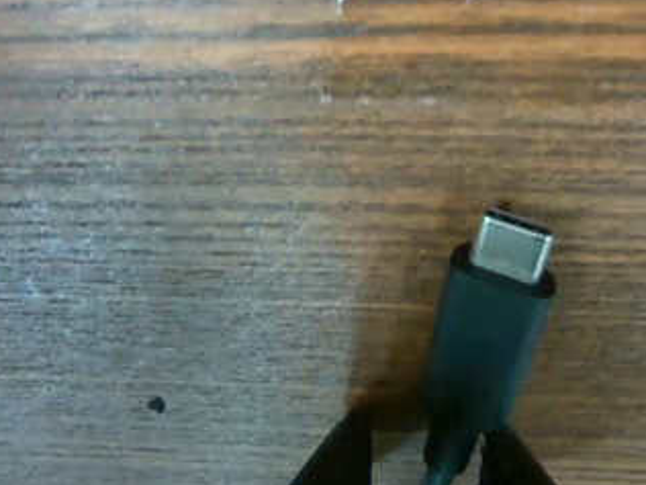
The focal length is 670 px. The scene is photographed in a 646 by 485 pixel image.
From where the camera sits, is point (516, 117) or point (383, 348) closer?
point (516, 117)

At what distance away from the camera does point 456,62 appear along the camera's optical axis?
0.215 ft

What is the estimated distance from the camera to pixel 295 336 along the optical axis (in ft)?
0.30

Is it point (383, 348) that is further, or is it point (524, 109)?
point (383, 348)

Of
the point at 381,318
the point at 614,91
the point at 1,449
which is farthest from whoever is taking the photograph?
the point at 1,449

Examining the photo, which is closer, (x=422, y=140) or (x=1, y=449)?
(x=422, y=140)

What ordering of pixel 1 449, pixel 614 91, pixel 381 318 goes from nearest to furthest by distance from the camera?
pixel 614 91, pixel 381 318, pixel 1 449

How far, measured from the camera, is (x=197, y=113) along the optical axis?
0.07 metres

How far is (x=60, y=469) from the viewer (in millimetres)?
116

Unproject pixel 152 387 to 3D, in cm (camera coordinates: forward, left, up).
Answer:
(10.1, 2.4, -2.1)

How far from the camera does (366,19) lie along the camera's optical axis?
0.07 meters

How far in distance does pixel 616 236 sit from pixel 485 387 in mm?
26

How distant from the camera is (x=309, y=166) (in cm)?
7.6

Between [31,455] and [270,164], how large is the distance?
7.0cm

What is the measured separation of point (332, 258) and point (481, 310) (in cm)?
1.9

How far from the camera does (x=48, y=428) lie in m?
0.11

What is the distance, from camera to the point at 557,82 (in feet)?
0.21

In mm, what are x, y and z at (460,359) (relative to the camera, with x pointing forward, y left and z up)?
(83, -18, -15)

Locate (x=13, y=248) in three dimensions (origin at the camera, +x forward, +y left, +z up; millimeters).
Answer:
(91, 39, -1)

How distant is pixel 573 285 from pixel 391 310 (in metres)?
0.02

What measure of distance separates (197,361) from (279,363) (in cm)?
1.2

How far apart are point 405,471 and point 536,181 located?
52mm

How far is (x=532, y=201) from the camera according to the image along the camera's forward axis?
0.238 feet
